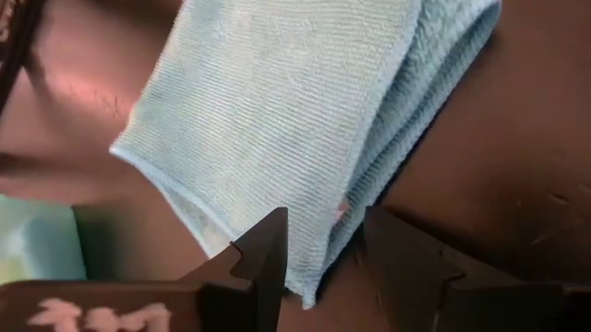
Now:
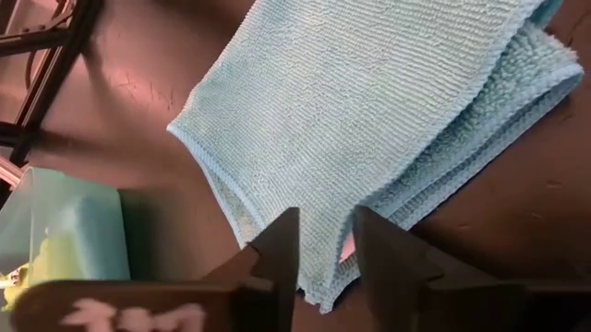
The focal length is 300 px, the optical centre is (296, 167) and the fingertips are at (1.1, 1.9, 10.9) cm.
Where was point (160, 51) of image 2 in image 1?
[102, 58]
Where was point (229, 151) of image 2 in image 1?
[181, 162]
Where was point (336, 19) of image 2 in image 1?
[264, 6]
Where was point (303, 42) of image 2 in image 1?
[236, 36]
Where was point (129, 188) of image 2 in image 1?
[84, 204]
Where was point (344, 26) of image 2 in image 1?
[273, 9]
